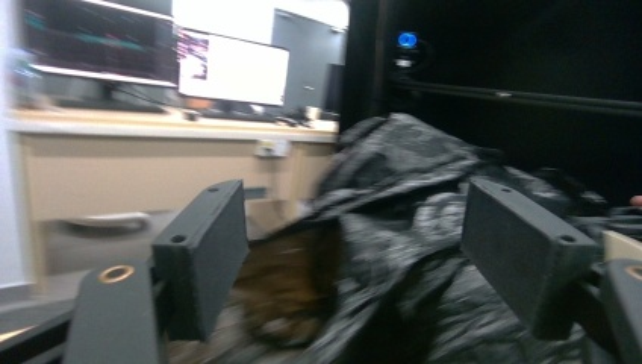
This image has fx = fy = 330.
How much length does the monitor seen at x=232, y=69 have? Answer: About 0.64 m.
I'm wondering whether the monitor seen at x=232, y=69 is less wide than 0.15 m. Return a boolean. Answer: False
